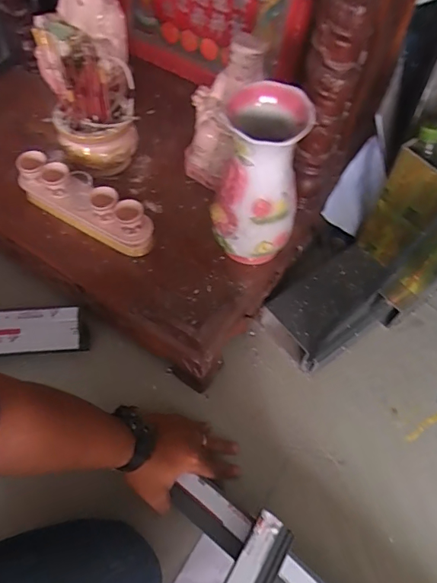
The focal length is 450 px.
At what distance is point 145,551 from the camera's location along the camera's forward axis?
491 millimetres

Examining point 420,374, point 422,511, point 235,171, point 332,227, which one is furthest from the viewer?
point 332,227

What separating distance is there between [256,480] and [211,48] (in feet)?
2.527

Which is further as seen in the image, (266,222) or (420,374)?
(420,374)

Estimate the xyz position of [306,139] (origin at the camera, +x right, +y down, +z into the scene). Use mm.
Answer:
(120, -207, 609)

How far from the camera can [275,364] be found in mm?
714

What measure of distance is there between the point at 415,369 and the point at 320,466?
8.98 inches

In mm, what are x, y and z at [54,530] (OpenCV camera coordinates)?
(-173, 252, 469)

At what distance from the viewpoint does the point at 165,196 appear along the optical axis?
0.747 meters

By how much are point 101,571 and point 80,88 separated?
618 mm

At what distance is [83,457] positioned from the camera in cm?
43.8

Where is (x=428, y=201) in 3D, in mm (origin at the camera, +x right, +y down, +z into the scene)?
(280, -121, 596)

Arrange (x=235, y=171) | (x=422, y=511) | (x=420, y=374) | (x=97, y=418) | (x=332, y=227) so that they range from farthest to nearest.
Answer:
(x=332, y=227)
(x=420, y=374)
(x=422, y=511)
(x=235, y=171)
(x=97, y=418)

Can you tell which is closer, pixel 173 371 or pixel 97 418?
pixel 97 418

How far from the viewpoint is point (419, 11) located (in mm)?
696

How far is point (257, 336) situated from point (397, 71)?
47.6 cm

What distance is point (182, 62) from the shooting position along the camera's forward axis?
885 mm

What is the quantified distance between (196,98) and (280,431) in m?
0.528

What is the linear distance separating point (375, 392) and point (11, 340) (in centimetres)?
56.4

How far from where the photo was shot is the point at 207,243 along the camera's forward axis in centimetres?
65.4

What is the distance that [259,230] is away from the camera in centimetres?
59.6

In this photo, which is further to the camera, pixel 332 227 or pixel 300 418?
pixel 332 227

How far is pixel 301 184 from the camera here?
694 millimetres
